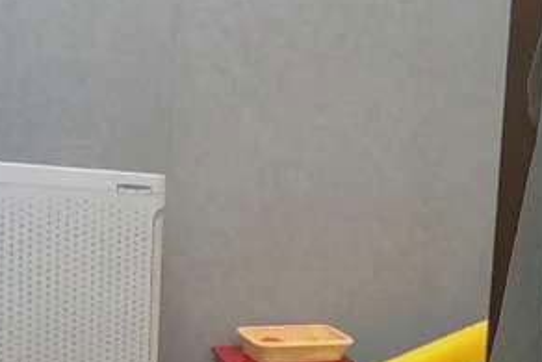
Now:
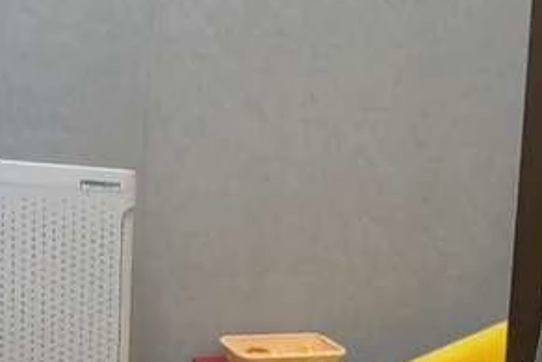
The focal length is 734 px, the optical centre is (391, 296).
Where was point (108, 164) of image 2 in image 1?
[140, 169]
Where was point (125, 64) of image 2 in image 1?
[151, 77]
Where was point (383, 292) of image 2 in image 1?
[387, 287]
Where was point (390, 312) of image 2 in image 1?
[393, 306]
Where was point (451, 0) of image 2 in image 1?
[451, 16]
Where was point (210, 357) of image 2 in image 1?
[229, 346]
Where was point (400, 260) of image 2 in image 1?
[402, 258]
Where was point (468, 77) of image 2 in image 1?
[466, 87]
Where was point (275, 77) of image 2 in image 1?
[288, 88]
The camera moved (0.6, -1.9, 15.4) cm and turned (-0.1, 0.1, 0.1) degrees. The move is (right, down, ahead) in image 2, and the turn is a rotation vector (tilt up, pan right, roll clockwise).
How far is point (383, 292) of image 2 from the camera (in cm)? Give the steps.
In image 1: (387, 287)
Lens distortion: small
Corrected for the turn = (387, 287) rotated by (0.1, -0.1, -0.1) degrees = (386, 286)
Shift in y = 286 - 292 = -6 px, too small to triangulate
Estimated depth ≈ 210.6 cm
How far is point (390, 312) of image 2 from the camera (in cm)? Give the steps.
In image 1: (393, 306)
Lens distortion: small
Corrected for the turn = (393, 306) rotated by (0.1, -0.1, -0.1) degrees = (392, 305)
Shift in y = 305 - 312 = -7 px, too small to triangulate
Estimated depth ≈ 212.6 cm
